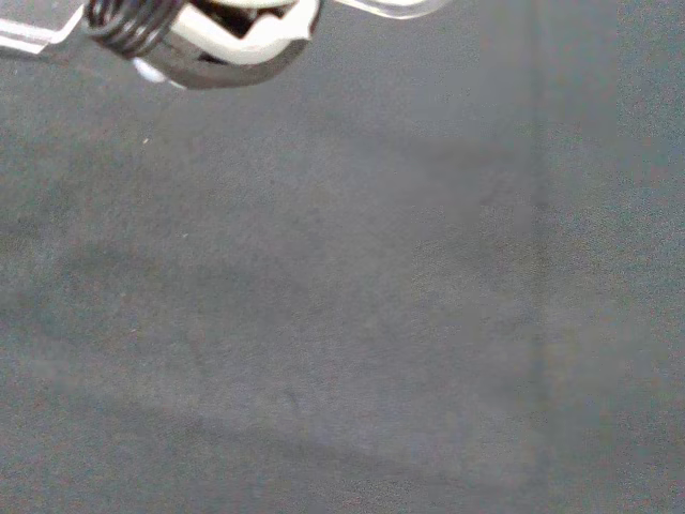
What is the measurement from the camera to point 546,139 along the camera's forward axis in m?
0.32

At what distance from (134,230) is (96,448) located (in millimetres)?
85

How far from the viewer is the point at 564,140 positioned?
324 mm

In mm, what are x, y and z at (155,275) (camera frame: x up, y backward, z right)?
(-7, -244, -70)

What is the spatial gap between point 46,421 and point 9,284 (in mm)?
55

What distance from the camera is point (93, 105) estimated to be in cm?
28.9

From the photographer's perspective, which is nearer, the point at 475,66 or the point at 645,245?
the point at 645,245

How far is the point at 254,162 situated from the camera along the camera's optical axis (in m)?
0.28

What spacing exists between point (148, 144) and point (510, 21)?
0.22m

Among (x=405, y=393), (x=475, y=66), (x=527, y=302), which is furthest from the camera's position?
(x=475, y=66)

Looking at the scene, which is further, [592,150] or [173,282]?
[592,150]

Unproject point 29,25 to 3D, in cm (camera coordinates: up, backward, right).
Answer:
(10.9, -30.9, -14.8)

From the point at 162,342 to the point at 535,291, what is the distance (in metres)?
0.15

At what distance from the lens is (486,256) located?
27.4 cm

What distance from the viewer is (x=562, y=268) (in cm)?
27.6

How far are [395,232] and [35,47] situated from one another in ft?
0.61

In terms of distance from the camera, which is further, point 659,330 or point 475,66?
point 475,66

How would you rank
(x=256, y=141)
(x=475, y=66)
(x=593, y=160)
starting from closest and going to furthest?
1. (x=256, y=141)
2. (x=593, y=160)
3. (x=475, y=66)

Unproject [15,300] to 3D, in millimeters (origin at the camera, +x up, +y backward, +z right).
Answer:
(-15, -229, -115)

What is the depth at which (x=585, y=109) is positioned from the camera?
1.117ft

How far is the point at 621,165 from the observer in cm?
32.0

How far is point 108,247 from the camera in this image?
0.812ft

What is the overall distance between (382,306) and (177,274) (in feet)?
0.26
